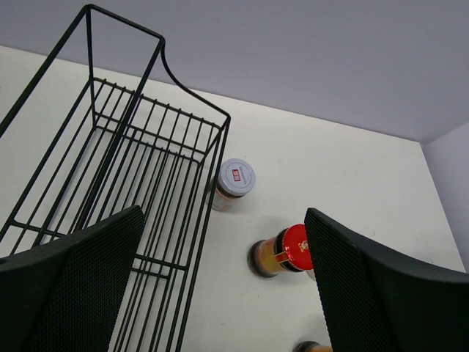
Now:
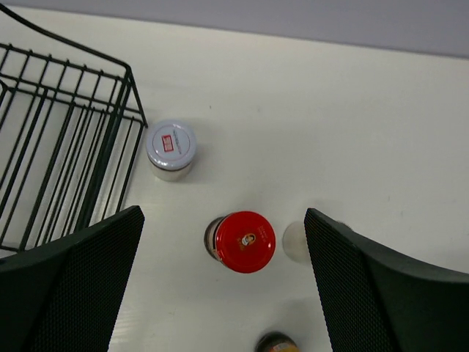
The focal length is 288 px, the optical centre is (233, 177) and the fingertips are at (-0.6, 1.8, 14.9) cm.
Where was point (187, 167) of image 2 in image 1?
[244, 196]
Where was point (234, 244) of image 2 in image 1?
[296, 248]
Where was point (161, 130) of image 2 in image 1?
[231, 165]
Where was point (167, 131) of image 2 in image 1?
[235, 166]
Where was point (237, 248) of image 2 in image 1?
[298, 251]
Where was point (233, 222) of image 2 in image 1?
[294, 231]
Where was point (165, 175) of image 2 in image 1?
[223, 203]
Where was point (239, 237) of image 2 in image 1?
[299, 242]
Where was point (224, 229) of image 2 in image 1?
[288, 235]
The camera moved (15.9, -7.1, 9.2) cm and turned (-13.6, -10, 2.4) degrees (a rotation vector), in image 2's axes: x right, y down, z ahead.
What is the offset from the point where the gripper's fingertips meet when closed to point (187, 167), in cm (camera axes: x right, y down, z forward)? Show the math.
Same point in image 1: (244, 196)
Lens distortion: small
Without the rotation = (244, 196) rotated by (13.6, 10, -2.4) degrees = (295, 125)
Parallax in x = 295 - 187 = 108 px
Pixels from centre = 295 - 233 = 62 px
Depth = (focal length * move right - pixels from centre * move ahead) / parallax = (288 * 15.9 - 62 * 9.2) / 108 = (4579.2 - 570.4) / 108 = 4008.8 / 108 = 37.1 cm
Right of the camera = (x - centre x) * depth / focal length = (187 - 233) * 37.1 / 288 = -5.9 cm
Down from the camera = (y - centre y) * depth / focal length = (167 - 177) * 37.1 / 288 = -1.3 cm
Offset = (right, down, depth) - fingertips = (-5.9, -1.3, 37.1) - (-0.6, 1.8, 14.9) = (-5.3, -3.1, 22.2) cm
Between the fingers? no
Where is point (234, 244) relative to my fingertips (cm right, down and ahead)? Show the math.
Same point in image 1: (296, 248)
Lens distortion: small
Without the rotation = (296, 248) rotated by (13.6, 10, -2.4) degrees = (350, 176)
Parallax in x = 350 - 234 = 116 px
Pixels from centre = 350 - 233 = 117 px
Depth = (focal length * move right - pixels from centre * move ahead) / parallax = (288 * 15.9 - 117 * 9.2) / 116 = (4579.2 - 1076.4) / 116 = 3502.8 / 116 = 30.2 cm
Right of the camera = (x - centre x) * depth / focal length = (234 - 233) * 30.2 / 288 = 0.1 cm
Down from the camera = (y - centre y) * depth / focal length = (244 - 177) * 30.2 / 288 = 7.0 cm
Offset = (right, down, depth) - fingertips = (0.1, 7.0, 30.2) - (-0.6, 1.8, 14.9) = (0.7, 5.2, 15.3) cm
Between the fingers? no
